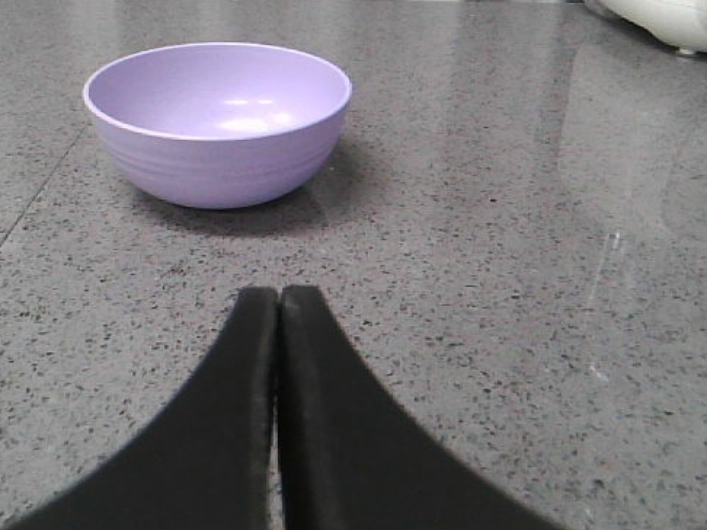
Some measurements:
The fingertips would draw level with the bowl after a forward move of 302 mm.
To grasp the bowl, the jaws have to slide left.
